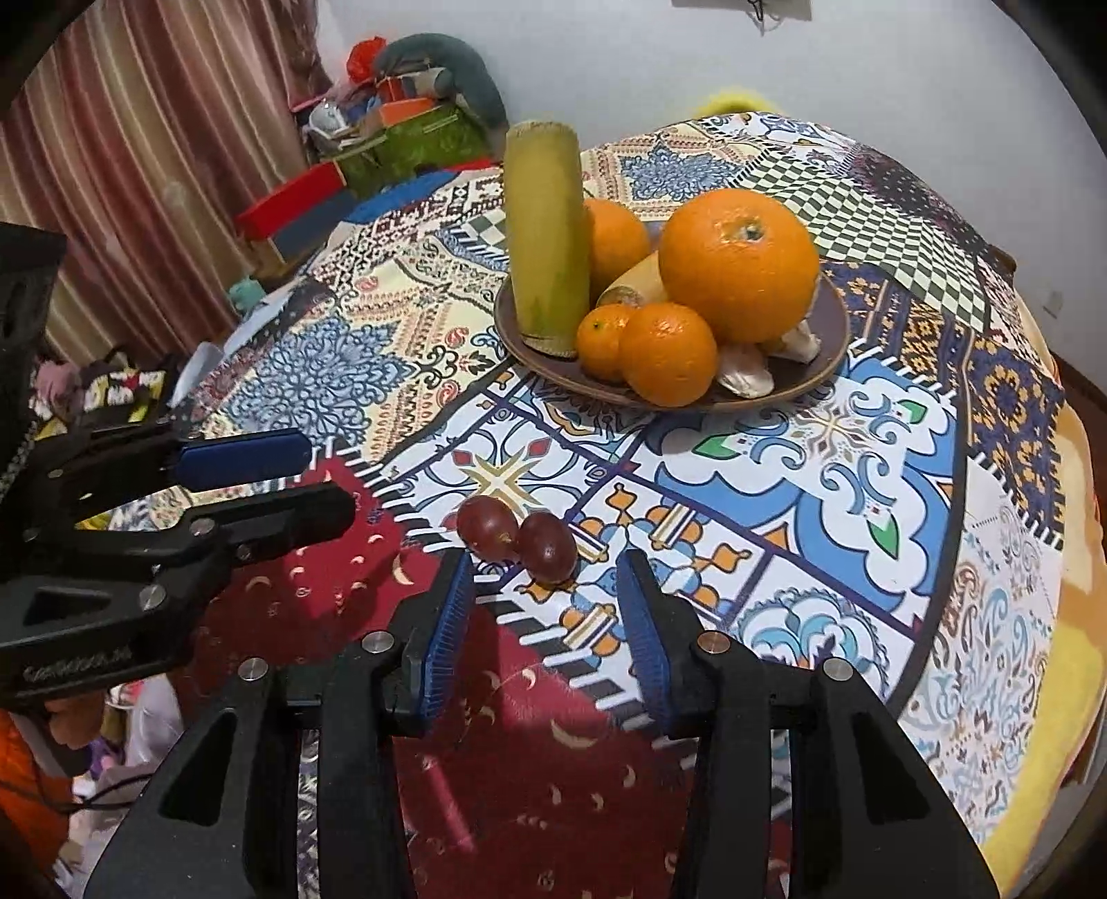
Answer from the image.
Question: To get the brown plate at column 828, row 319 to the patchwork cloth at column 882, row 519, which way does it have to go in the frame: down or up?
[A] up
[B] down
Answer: B

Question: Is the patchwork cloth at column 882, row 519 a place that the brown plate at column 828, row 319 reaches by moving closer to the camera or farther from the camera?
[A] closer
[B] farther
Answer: A

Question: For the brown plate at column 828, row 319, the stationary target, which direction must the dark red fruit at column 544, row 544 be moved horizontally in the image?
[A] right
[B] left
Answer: A

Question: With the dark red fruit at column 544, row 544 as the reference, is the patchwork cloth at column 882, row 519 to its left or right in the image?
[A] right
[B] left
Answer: A

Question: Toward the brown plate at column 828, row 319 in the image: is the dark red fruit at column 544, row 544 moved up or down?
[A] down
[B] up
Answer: B

